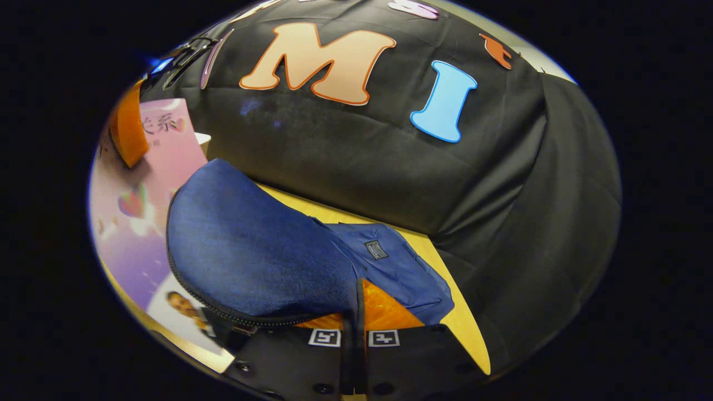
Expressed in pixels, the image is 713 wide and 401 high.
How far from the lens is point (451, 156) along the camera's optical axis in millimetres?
436

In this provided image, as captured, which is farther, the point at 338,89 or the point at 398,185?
the point at 398,185

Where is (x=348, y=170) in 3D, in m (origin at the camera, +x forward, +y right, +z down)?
(0.456, -0.023, -0.102)

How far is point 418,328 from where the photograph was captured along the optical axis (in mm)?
67

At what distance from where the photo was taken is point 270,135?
404 mm

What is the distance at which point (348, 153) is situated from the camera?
0.435m

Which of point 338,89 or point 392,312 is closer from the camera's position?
point 392,312

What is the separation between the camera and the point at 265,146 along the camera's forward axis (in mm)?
418

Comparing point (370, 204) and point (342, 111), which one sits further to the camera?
point (370, 204)

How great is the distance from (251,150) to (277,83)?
226 millimetres

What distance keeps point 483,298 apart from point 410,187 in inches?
26.57

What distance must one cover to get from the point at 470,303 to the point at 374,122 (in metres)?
0.921

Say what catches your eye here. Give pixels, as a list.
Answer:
- pink book cover [139, 223]

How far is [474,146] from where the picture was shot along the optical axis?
421mm

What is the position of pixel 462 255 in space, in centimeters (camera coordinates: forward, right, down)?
(60.4, 42.3, 22.9)

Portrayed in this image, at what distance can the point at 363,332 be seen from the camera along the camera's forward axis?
0.074 metres

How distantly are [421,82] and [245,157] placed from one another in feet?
1.799

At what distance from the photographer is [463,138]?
413 millimetres
